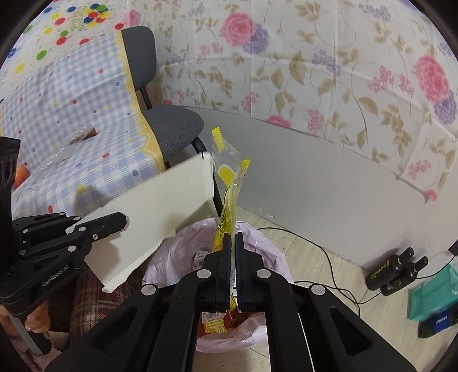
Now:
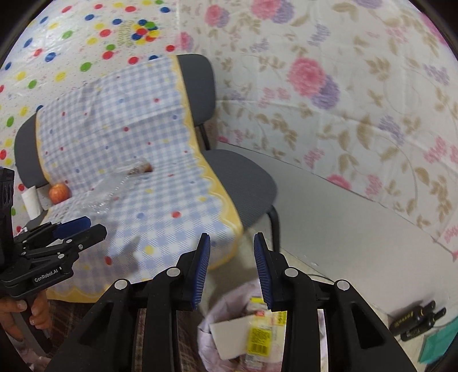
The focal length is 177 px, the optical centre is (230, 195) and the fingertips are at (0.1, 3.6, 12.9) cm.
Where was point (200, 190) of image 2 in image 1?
[130, 135]
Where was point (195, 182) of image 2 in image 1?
[128, 132]
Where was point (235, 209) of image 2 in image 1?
[156, 140]
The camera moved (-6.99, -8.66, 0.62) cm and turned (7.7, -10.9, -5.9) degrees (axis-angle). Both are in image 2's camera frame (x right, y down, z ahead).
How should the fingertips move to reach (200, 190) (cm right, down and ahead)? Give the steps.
Same point in image 1: (130, 135)
Lens distortion: too large to triangulate
Estimated depth ≈ 34.5 cm
Right of the camera ≈ -6.1 cm
Down from the camera ≈ -1.0 cm
Offset = (right, down, depth) - fingertips = (-6.1, -1.0, 34.5) - (0.1, 3.6, 12.9) = (-6.2, -4.6, 21.6) cm
Would the fingertips close on that exact spot? no
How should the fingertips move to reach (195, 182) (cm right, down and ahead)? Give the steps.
Same point in image 1: (128, 132)
Lens distortion: too large to triangulate
Estimated depth ≈ 37.3 cm
Right of the camera ≈ -7.7 cm
Down from the camera ≈ -2.6 cm
Offset = (right, down, depth) - fingertips = (-7.7, -2.6, 37.3) - (0.1, 3.6, 12.9) = (-7.8, -6.2, 24.4) cm
Would the fingertips close on that exact spot? no
